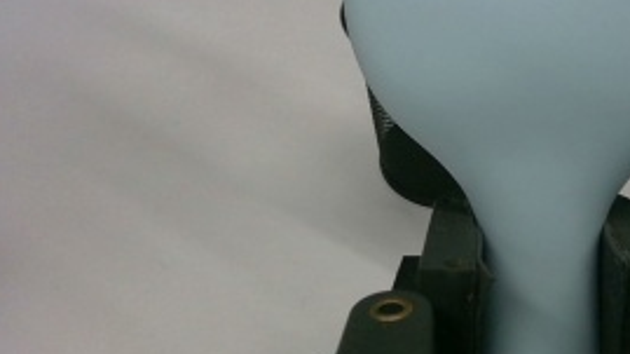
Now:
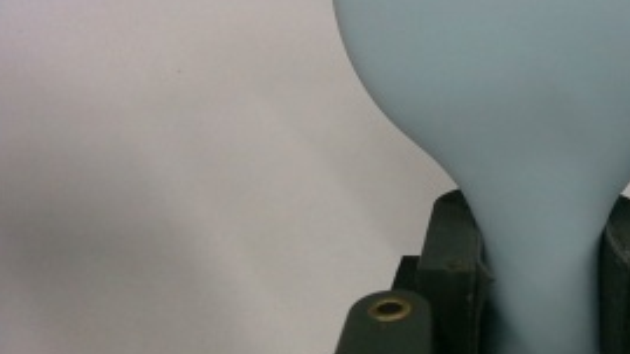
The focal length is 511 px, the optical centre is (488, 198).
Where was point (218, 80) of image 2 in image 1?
out of view
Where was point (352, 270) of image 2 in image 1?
[74, 311]
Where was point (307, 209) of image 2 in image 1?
[22, 267]
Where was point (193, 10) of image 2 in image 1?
out of view
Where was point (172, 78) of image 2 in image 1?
out of view
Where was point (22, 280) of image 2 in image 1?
out of view
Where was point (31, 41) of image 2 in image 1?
out of view
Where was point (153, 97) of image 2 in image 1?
out of view
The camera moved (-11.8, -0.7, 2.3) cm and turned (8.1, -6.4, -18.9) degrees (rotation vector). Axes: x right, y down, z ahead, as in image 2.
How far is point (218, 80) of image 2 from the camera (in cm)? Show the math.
In image 1: out of view, so can't triangulate
Estimated depth ~ 31.3 cm
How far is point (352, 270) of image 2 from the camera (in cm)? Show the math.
In image 1: (74, 311)
Lens distortion: small
Corrected for the turn = (74, 311) rotated by (-8.1, 6.4, 18.9) degrees = (129, 250)
Shift in x = 129 - 352 = -223 px
Pixels from centre = 129 - 488 = -359 px
Depth = (focal length * move right - pixels from centre * move ahead) / shift = (511 * (-11.8) - (-359) * 2.3) / (-223) = (-6029.8 - (-825.7)) / (-223) = -5204.1 / (-223) = 23.3 cm
